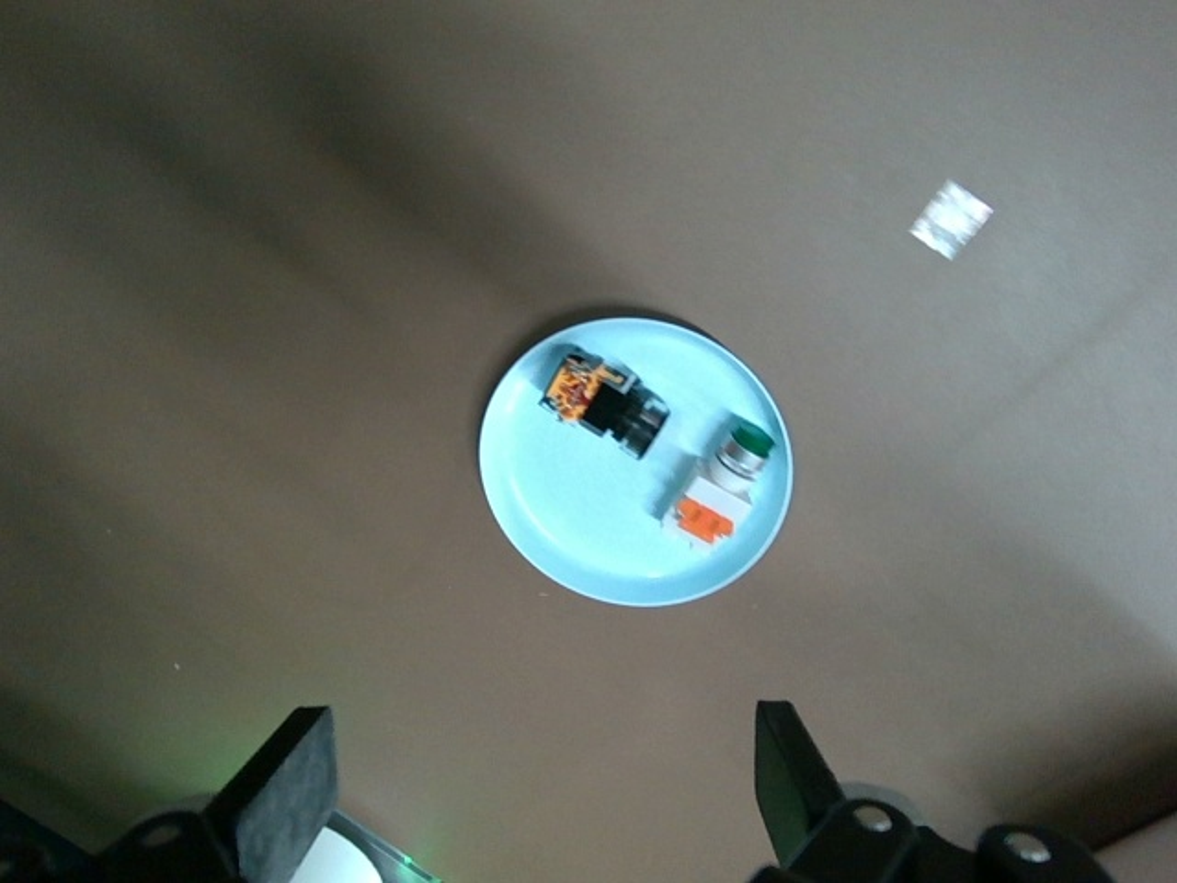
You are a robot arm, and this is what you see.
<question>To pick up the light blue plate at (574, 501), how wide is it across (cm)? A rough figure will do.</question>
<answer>18 centimeters.</answer>
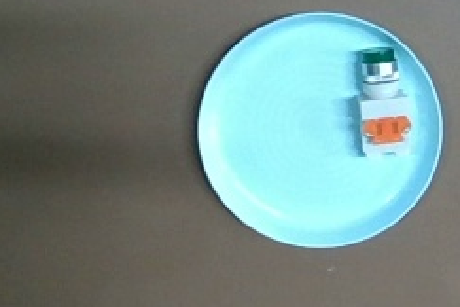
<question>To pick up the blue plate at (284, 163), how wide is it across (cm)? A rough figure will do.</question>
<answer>18 centimeters.</answer>
